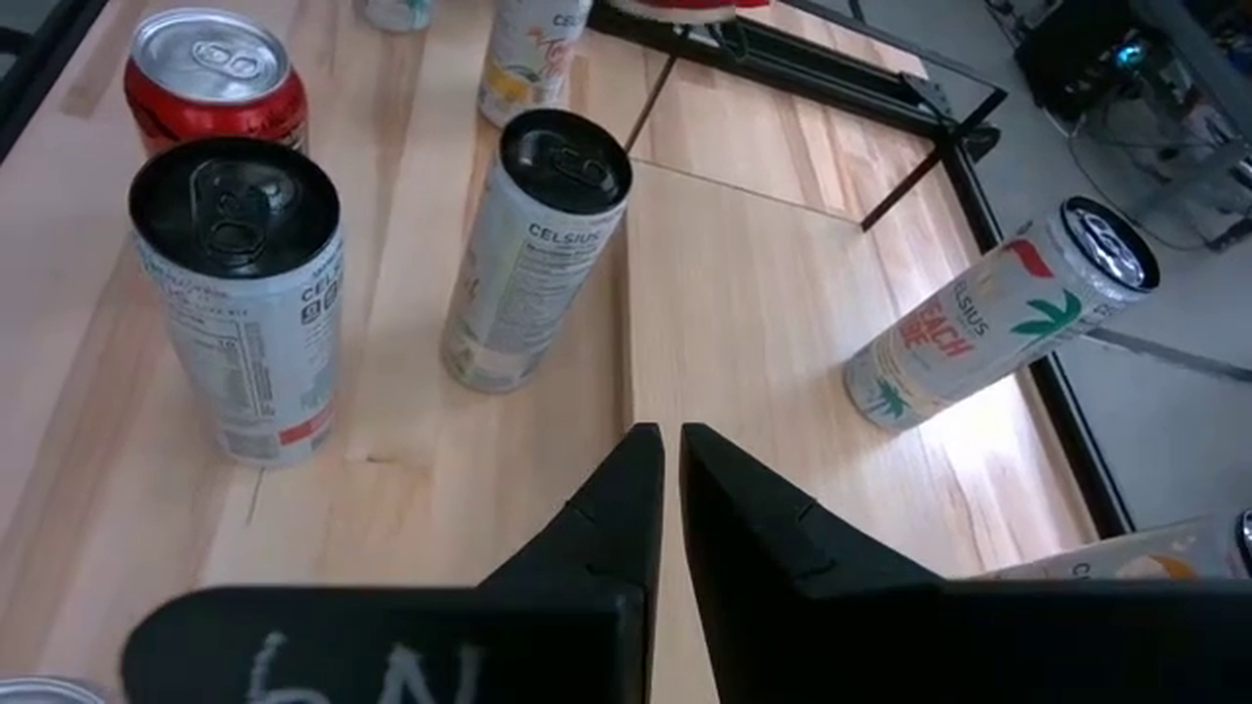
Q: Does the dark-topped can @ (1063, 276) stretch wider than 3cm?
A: Yes.
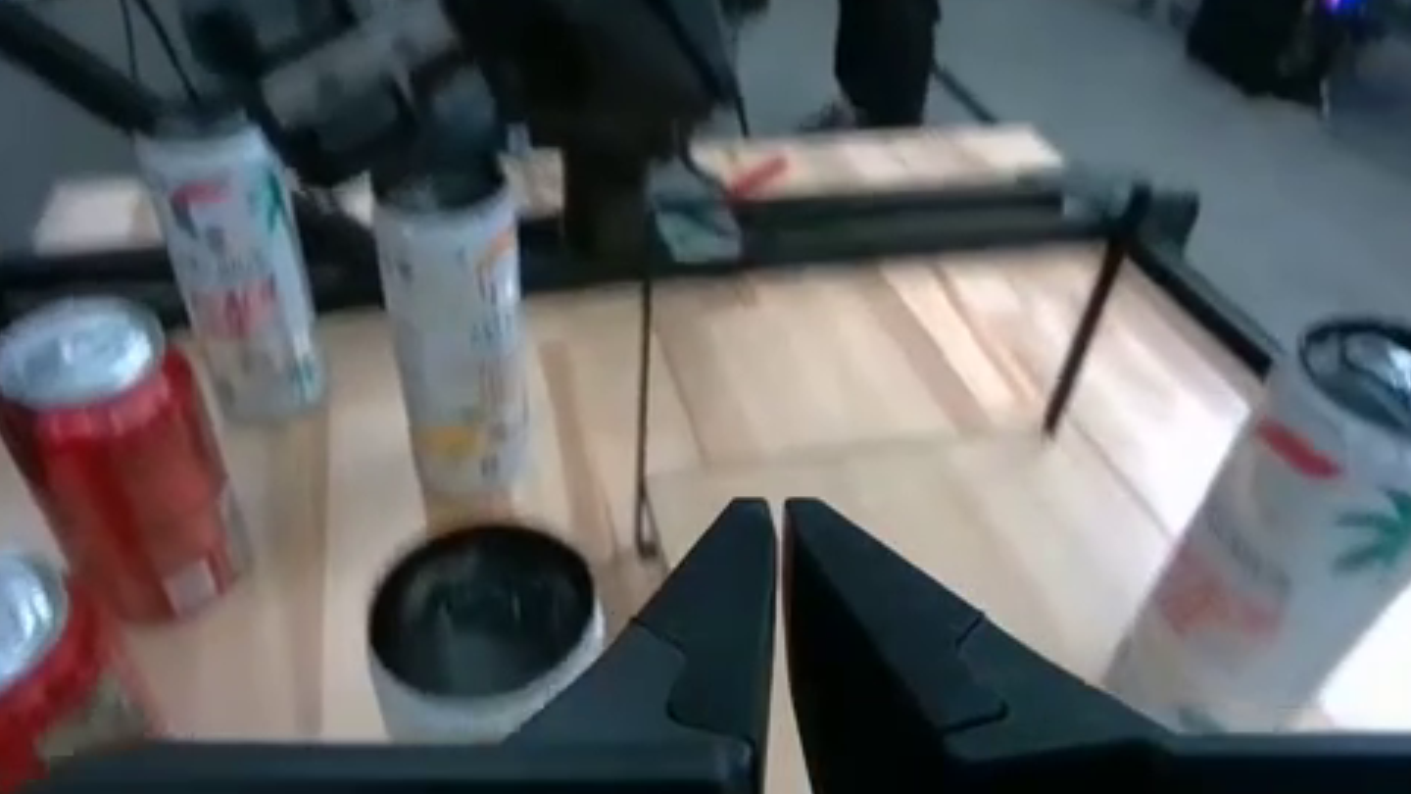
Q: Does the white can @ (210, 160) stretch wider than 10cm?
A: No.
